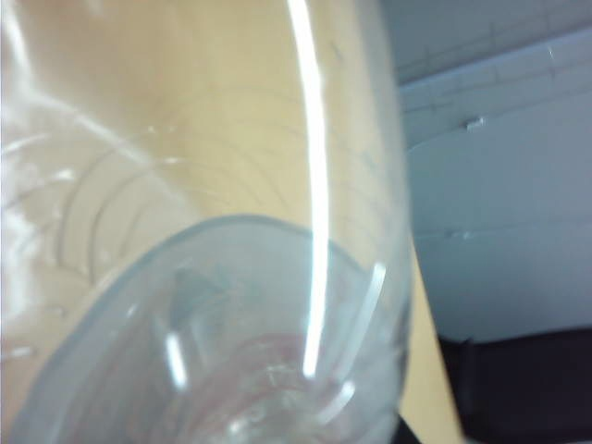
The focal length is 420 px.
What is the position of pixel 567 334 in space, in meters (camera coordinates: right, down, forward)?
(0.755, 0.323, 1.199)

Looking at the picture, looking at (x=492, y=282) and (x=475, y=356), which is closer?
(x=475, y=356)

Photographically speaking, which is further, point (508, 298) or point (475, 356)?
point (508, 298)

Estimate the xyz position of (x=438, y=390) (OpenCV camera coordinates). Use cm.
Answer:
(17.1, 21.1, 52.5)

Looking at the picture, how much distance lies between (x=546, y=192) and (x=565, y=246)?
19.7cm

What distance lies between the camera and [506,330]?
1601 millimetres

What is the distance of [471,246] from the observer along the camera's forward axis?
1.600 m

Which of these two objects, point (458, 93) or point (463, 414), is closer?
point (463, 414)

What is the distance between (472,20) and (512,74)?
0.775 feet

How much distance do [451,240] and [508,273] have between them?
22.8 centimetres

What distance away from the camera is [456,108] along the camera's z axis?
154.3 centimetres

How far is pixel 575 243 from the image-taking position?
1.443m

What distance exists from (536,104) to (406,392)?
1.325 meters

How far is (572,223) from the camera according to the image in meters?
1.436

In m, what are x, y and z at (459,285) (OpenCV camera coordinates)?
(0.618, 0.253, 1.650)

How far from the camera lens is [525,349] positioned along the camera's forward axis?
1214mm

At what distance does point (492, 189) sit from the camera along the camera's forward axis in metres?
1.532

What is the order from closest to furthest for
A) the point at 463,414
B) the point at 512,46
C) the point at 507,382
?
the point at 463,414
the point at 507,382
the point at 512,46

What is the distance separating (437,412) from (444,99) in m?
1.301

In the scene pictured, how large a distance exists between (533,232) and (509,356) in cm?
49.9

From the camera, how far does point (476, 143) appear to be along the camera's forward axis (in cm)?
153.0

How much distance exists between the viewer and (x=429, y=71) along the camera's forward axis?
1567 mm

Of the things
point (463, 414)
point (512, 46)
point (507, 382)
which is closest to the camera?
point (463, 414)
